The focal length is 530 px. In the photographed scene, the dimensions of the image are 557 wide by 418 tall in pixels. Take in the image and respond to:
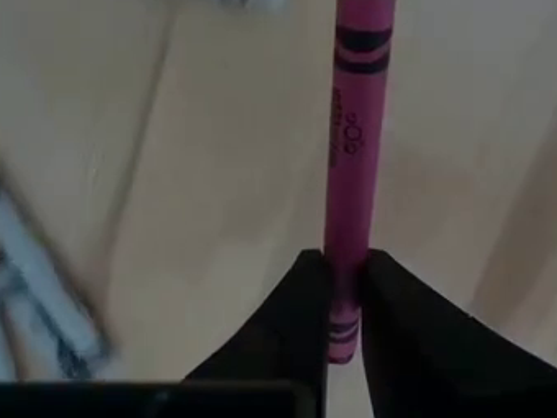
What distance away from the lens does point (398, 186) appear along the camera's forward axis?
15.8 cm

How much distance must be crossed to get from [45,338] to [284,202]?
8.0 cm

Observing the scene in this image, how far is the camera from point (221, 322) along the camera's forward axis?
0.567ft

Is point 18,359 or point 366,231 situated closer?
point 366,231

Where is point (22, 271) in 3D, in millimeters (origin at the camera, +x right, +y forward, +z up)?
(-69, 148, -17)

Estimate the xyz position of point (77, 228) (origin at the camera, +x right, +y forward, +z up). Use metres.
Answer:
(-0.056, 0.151, -0.005)

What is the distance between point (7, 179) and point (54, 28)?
0.139 ft

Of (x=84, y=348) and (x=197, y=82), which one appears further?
(x=84, y=348)

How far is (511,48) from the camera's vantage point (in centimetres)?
14.2

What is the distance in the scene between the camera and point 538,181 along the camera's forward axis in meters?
0.164

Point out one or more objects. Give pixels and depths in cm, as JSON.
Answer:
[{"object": "maroon crayon", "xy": [356, 110], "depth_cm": 7.9}]

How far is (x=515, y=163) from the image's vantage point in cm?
16.0

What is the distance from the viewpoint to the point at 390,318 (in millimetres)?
80

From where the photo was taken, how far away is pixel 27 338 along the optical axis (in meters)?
0.162

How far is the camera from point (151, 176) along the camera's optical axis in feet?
0.481

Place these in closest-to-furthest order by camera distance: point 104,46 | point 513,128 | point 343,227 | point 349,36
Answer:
point 349,36, point 343,227, point 104,46, point 513,128

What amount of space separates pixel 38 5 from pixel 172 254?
7.5cm

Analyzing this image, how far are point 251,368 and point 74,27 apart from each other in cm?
10.0
